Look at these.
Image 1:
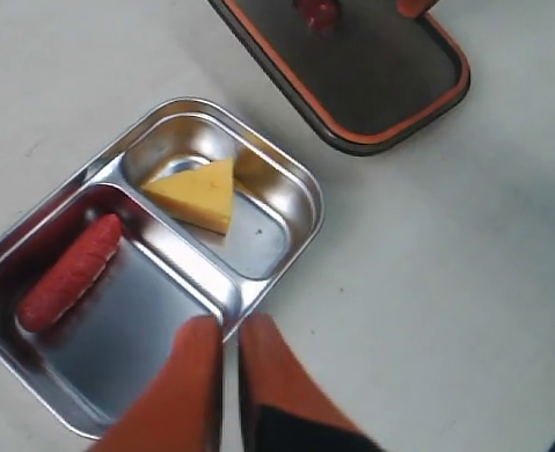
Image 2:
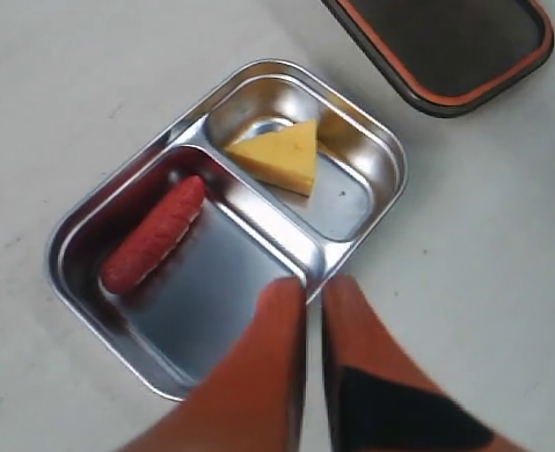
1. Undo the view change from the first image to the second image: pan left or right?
Right
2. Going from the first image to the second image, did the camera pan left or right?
Left
